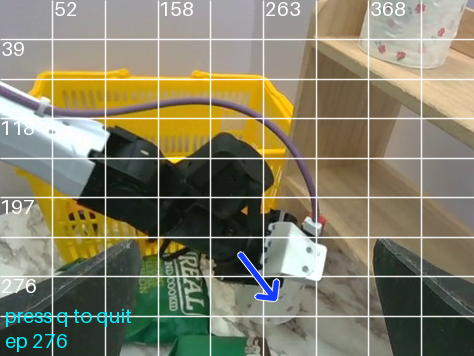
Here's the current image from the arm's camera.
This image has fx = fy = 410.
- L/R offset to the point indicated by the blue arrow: Right by 1.1 cm
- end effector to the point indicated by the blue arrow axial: 16.7 cm
